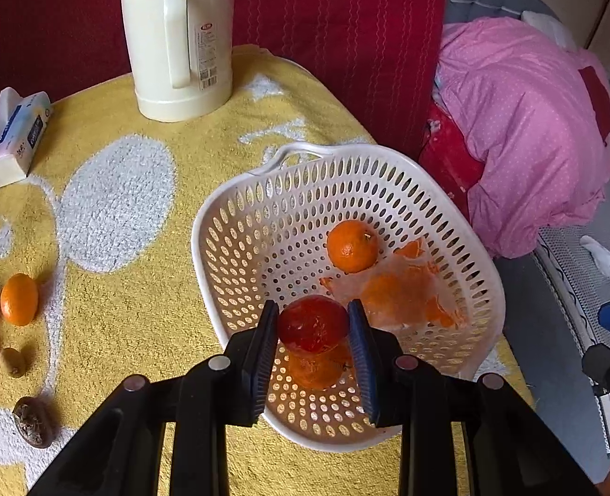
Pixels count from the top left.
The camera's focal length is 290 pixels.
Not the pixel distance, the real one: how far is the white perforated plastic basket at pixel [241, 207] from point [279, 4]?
Best guess: 73.7 cm.
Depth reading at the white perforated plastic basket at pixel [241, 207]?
I'd say 17.8 cm.
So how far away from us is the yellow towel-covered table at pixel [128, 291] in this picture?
Roughly 18.8 cm from the viewpoint.
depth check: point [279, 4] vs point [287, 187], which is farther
Point [279, 4] is the farther one.
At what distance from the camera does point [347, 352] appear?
I'd estimate 15.5 cm.
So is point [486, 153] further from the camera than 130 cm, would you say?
no
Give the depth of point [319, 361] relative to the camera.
About 15.0 cm.
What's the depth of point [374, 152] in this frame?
About 19.4 cm.
